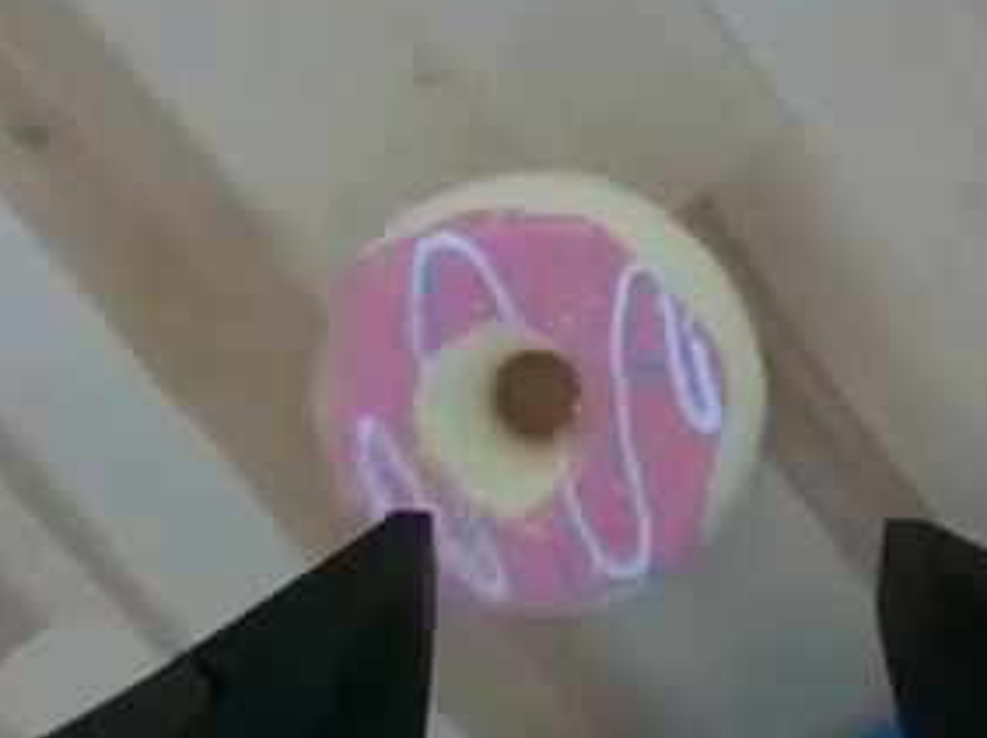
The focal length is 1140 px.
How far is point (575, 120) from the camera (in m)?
0.219
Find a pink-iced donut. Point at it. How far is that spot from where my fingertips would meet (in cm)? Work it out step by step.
Where the fingertips would meet: at (664, 565), depth ≈ 10.9 cm
Pink-iced donut: at (572, 515), depth ≈ 20.6 cm
Ahead = object depth − fingertip depth = 20.6 − 10.9 = 9.7 cm
Right of the fingertips ≈ -0.7 cm
Down from the fingertips ≈ 0.7 cm
Straight-line distance = √(ahead² + right² + down²) = √(9.7² + (-0.7)² + 0.7²) = 9.8 cm
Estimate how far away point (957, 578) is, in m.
0.090
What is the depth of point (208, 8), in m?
0.223
